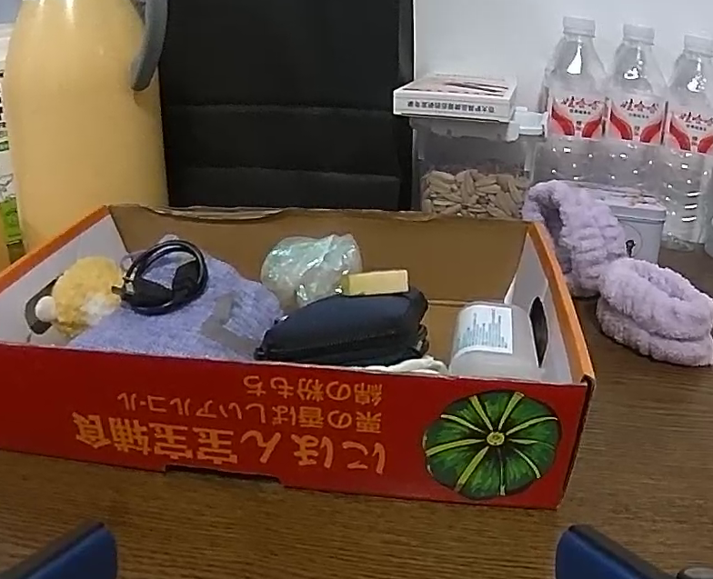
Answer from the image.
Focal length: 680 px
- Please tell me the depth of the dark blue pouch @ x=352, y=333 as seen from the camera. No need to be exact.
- 29 centimetres
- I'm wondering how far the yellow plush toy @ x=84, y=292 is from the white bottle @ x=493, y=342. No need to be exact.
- 23 centimetres
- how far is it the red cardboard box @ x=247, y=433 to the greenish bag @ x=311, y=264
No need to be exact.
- 16 centimetres
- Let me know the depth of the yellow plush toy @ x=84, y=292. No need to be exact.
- 37 centimetres
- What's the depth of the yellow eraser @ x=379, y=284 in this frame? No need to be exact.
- 34 centimetres
